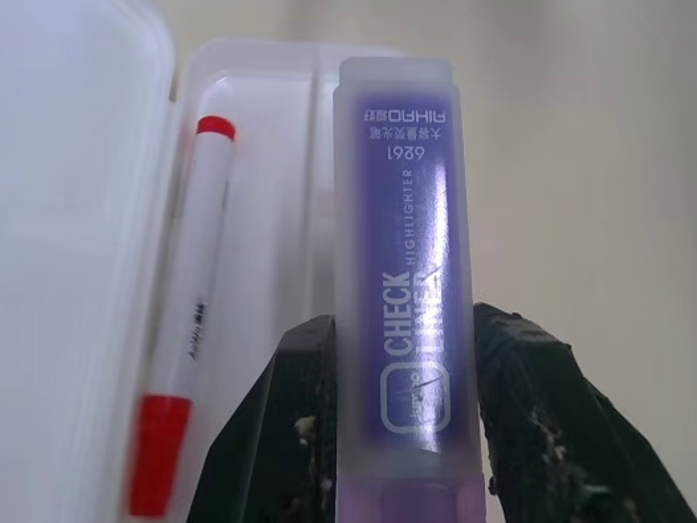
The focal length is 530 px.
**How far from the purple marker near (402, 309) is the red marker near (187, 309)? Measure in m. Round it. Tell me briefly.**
That's roughly 0.09 meters.

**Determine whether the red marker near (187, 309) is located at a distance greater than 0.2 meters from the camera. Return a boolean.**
False

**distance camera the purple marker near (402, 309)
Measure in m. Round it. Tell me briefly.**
0.09 meters or so.

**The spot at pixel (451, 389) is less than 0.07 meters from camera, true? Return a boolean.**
False

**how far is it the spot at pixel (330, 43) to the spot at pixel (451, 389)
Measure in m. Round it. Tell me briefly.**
Around 0.18 meters, point to point.

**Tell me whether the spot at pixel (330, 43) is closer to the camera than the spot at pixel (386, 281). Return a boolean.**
False

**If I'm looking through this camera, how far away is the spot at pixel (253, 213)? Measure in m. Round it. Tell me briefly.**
Roughly 0.18 meters.

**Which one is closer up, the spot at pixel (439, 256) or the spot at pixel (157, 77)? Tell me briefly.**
The spot at pixel (439, 256) is the nearer one.

